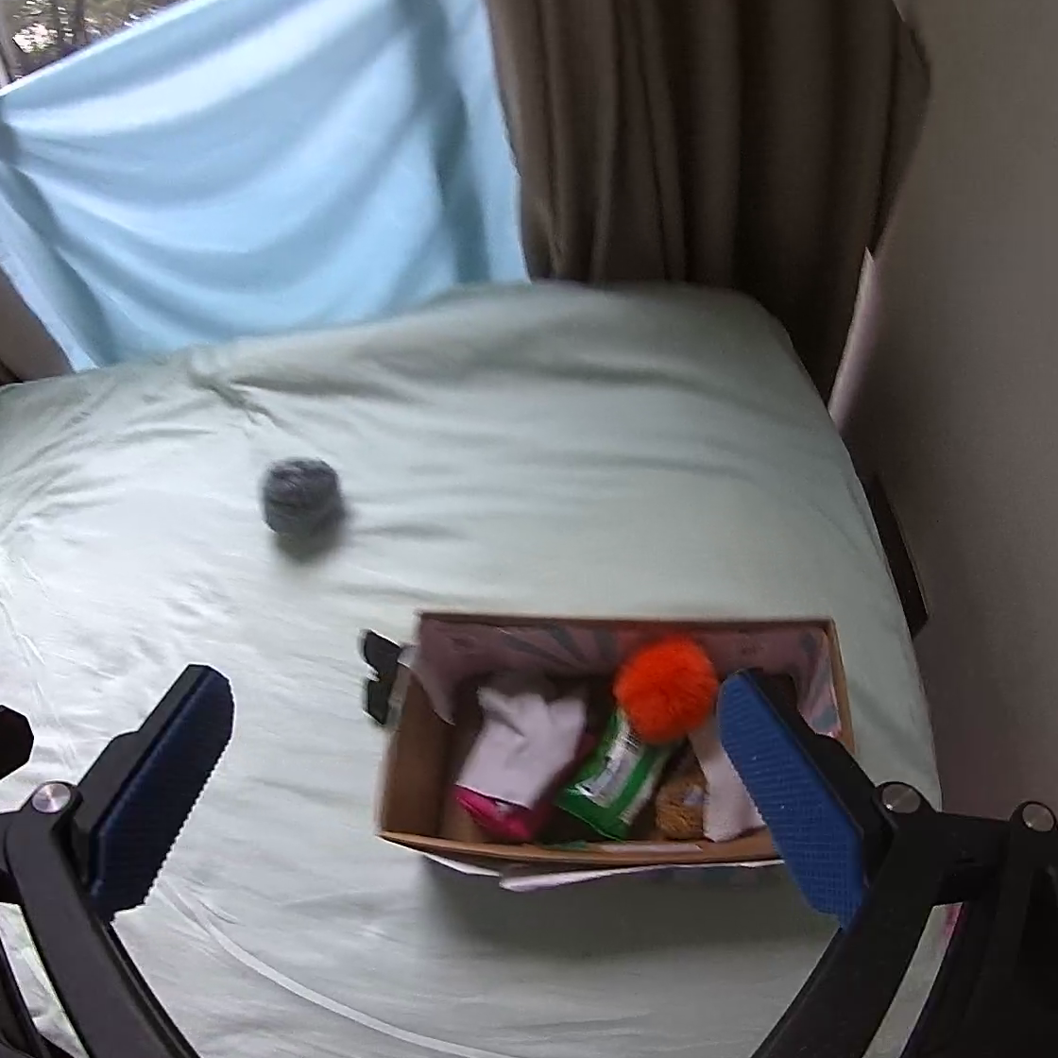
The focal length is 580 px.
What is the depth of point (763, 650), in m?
0.383
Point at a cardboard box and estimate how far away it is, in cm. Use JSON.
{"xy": [402, 770], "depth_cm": 36.6}
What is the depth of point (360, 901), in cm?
37.4
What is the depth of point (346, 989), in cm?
32.4
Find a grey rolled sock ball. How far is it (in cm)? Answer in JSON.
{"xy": [300, 503], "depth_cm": 57.9}
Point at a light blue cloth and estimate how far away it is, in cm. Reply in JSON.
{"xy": [242, 183], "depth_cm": 87.7}
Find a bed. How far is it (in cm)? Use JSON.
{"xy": [562, 450], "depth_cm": 61.7}
